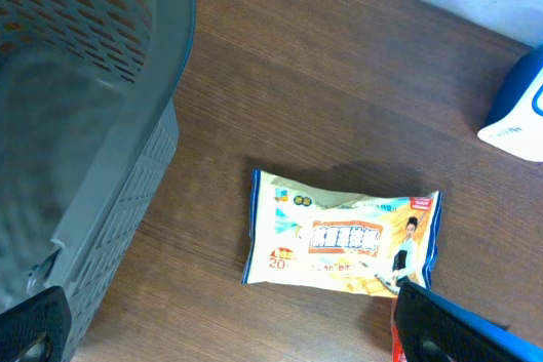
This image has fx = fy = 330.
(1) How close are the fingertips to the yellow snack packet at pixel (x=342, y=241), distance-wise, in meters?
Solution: The fingertips are 0.32 m from the yellow snack packet at pixel (x=342, y=241).
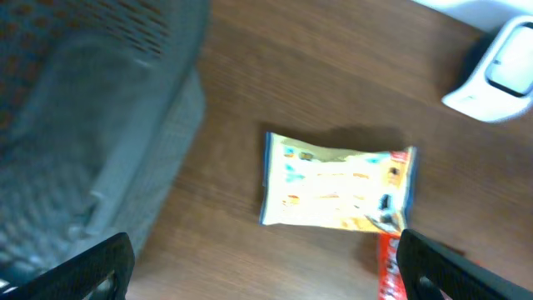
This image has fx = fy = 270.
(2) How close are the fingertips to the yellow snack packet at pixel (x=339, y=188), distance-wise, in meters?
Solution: The fingertips are 0.31 m from the yellow snack packet at pixel (x=339, y=188).
